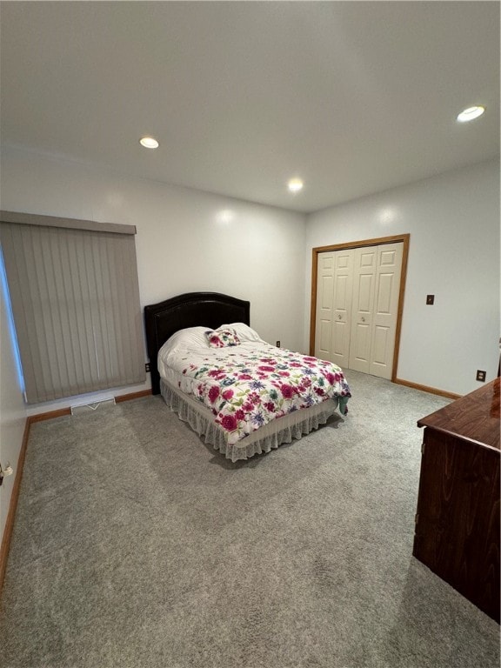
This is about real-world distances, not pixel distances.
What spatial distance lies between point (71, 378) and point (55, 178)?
6.60 feet

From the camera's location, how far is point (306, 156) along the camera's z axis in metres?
2.59

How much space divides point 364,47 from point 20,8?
166cm

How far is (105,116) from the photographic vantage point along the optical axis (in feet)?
6.44

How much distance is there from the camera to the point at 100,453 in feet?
7.17

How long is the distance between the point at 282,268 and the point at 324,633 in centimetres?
411

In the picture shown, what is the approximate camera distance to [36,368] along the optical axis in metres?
2.64

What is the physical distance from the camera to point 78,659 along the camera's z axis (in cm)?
97

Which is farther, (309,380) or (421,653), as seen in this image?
(309,380)

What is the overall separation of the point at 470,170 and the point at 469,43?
184 centimetres

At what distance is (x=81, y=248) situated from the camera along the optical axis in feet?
9.04

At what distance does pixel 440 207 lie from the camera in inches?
120

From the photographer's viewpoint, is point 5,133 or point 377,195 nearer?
point 5,133

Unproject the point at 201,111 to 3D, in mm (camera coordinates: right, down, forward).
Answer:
(-351, -1588, 1910)

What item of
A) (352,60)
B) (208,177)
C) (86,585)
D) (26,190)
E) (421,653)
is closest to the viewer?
(421,653)

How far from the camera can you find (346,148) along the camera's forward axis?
2.43m

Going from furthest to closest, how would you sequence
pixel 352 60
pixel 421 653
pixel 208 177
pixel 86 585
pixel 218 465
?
pixel 208 177
pixel 218 465
pixel 352 60
pixel 86 585
pixel 421 653

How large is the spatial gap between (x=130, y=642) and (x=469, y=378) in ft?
11.7

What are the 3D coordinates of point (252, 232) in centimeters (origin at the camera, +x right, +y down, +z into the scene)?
(3, -153, 404)

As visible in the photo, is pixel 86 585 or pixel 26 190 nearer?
pixel 86 585

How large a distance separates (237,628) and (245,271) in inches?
144

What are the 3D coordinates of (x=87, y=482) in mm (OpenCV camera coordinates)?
(-1140, 1036, 1868)

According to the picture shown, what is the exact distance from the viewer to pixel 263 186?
3.34 meters
